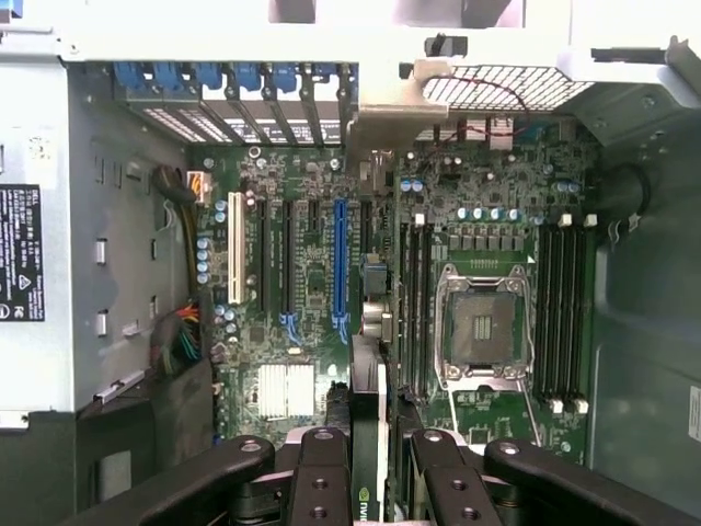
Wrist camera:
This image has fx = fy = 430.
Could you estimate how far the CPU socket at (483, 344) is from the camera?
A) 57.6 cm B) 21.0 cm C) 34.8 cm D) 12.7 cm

C) 34.8 cm

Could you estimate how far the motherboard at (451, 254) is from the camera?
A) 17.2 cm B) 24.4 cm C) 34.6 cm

C) 34.6 cm

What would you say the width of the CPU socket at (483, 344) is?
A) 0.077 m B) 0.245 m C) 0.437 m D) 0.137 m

A) 0.077 m

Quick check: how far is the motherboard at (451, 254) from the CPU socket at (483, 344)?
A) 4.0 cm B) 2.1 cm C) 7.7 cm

C) 7.7 cm

